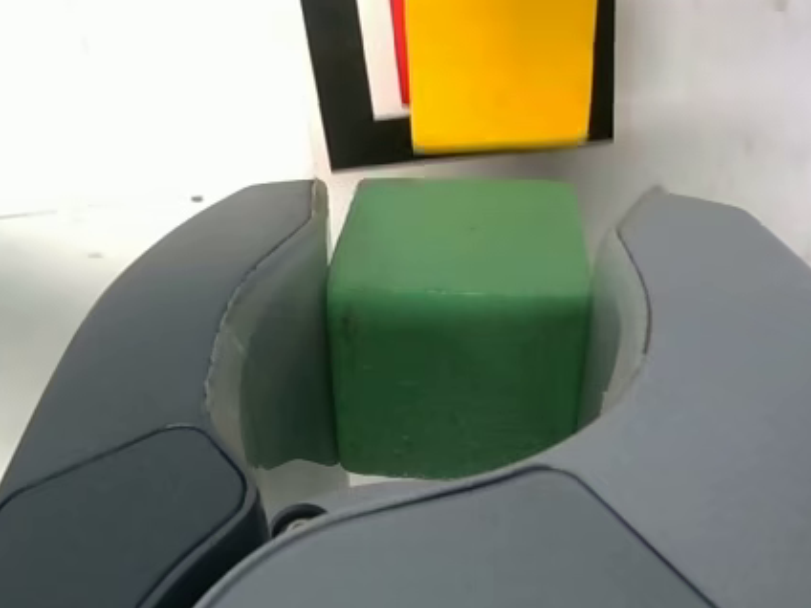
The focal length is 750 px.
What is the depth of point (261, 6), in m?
0.245
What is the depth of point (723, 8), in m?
0.228
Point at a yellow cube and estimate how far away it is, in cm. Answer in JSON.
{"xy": [500, 16], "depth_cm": 16.0}
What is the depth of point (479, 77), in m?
0.167
